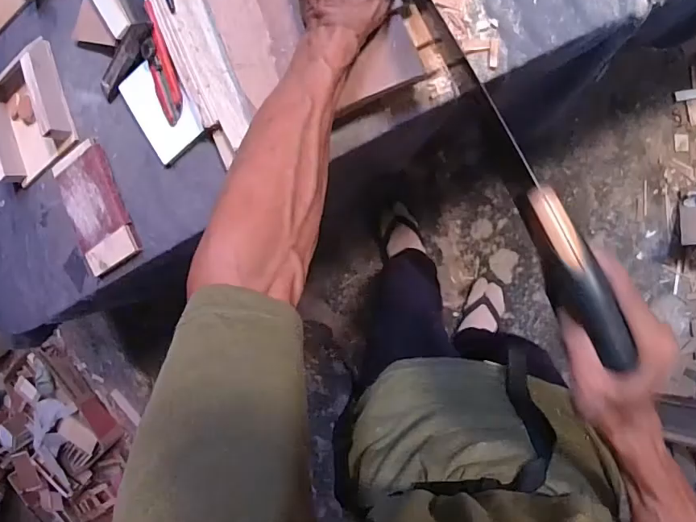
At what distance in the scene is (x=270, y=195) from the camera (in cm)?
29.6

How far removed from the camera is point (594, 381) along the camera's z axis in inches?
11.00

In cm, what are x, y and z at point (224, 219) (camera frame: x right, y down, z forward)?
(-7.2, -2.2, 28.1)

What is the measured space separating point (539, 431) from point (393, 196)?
86.3 centimetres

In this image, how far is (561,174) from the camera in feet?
3.890

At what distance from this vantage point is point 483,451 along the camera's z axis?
0.433 m

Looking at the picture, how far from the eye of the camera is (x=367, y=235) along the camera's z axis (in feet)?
4.386

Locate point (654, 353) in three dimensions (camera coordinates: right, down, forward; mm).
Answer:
(192, 68, 272)

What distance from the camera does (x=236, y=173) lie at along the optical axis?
0.979 feet

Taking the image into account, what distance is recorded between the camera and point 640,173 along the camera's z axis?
114.3 centimetres

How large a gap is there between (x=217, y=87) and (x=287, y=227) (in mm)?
230

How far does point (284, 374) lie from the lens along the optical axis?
23.7cm

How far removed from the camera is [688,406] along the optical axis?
3.493ft

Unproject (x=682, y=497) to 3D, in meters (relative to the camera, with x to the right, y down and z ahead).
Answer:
(0.246, 0.202, 0.292)
